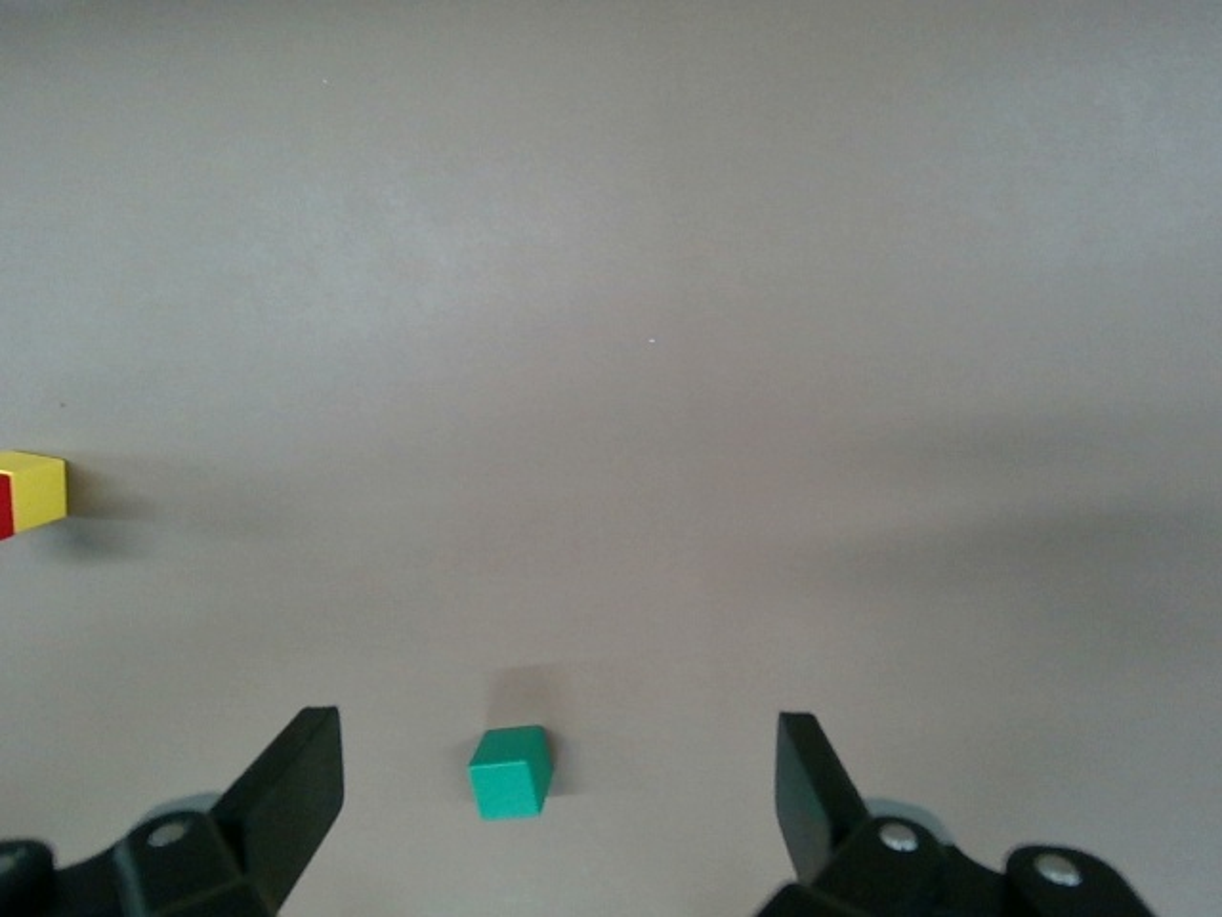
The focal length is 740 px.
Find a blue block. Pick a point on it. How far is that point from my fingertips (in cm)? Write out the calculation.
Where the fingertips would meet: pixel (567, 730), depth ≈ 16.4 cm
Blue block: pixel (510, 763), depth ≈ 56.4 cm
Ahead = object depth − fingertip depth = 56.4 − 16.4 = 40.0 cm
Right of the fingertips ≈ -7.0 cm
Down from the fingertips ≈ 17.1 cm
Distance = √(ahead² + right² + down²) = √(40.0² + (-7.0)² + 17.1²) = 44.1 cm
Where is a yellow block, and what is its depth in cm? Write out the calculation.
Pixel: (41, 476)
Opposite edges: (33, 455), (33, 526)
Size in the image = 526 − 455 = 71 px
Real size ≈ 5.7 cm
Depth = focal length × real size ÷ size in the image = 740 × 5.7 ÷ 71 = 59.4 cm
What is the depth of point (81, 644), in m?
0.64
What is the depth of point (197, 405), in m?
0.58
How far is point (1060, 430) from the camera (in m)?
0.51
